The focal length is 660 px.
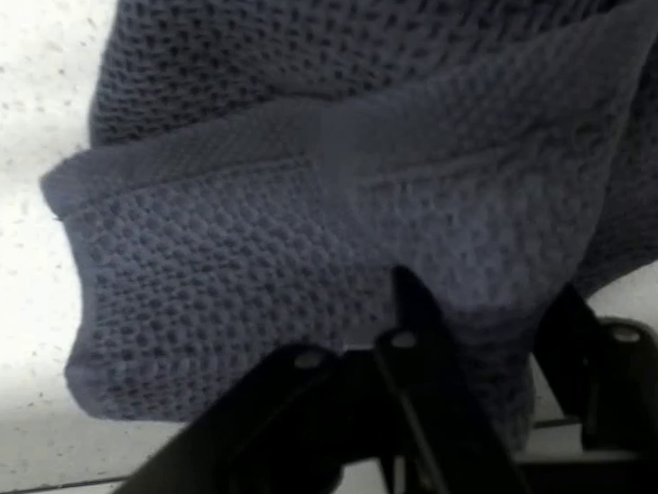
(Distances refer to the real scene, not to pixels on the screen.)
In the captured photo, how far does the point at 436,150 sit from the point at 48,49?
4.54 inches

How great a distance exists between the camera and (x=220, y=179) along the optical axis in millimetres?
171

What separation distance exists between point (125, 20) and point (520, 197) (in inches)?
4.02

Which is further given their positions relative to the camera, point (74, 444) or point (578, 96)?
point (74, 444)

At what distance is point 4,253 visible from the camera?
22.5 centimetres

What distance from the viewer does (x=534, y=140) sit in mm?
124

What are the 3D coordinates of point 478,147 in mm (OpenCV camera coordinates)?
(29, -19, 126)

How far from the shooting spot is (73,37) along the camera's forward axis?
179 mm

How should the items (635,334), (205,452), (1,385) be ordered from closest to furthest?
(205,452) → (635,334) → (1,385)

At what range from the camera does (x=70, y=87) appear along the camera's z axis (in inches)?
7.41

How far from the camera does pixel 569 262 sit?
0.420 feet

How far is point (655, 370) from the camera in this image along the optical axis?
4.14 inches

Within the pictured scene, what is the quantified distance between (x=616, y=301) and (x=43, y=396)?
0.756 feet

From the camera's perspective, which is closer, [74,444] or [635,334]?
[635,334]

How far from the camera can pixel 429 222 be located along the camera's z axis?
132mm

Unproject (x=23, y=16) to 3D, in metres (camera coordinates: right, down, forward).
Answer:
(-0.080, -0.060, 0.175)

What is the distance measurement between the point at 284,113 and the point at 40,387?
0.552 ft

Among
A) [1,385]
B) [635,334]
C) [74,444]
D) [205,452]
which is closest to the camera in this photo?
[205,452]

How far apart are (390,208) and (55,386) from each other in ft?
0.62

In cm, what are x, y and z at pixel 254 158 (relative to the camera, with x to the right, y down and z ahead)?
(-1.9, -2.3, 16.9)

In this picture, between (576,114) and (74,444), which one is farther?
(74,444)

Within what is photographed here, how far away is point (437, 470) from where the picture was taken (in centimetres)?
8.4
